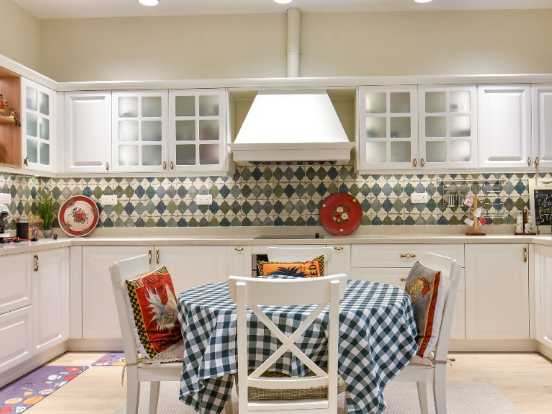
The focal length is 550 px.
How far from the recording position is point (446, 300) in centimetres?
245

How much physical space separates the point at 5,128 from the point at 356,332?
135 inches

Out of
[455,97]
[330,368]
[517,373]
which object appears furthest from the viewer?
[455,97]

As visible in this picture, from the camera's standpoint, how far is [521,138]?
461 centimetres

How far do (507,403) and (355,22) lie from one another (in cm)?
341

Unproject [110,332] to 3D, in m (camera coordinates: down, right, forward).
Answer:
(1.00, -1.31, 4.51)

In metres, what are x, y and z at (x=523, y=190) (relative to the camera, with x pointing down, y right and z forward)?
(-0.14, 2.20, 4.77)

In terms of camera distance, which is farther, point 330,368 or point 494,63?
point 494,63

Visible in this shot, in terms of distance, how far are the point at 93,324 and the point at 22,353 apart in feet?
2.41

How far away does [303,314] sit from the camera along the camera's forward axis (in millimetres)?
2048

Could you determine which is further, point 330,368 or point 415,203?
point 415,203

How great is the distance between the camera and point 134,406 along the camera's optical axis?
8.34 feet

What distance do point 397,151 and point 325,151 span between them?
0.71m

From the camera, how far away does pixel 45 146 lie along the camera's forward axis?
476cm

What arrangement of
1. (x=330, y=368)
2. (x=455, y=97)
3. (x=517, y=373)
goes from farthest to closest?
1. (x=455, y=97)
2. (x=517, y=373)
3. (x=330, y=368)

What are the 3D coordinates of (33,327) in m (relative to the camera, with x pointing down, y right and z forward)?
(0.84, -1.68, 3.99)

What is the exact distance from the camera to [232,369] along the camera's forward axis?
2.06 meters

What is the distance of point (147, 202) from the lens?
509cm

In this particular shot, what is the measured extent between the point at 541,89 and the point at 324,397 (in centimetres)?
364

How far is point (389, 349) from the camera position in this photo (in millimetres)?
2191

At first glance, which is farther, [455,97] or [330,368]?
[455,97]

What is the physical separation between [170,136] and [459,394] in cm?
311

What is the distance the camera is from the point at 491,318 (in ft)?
14.0
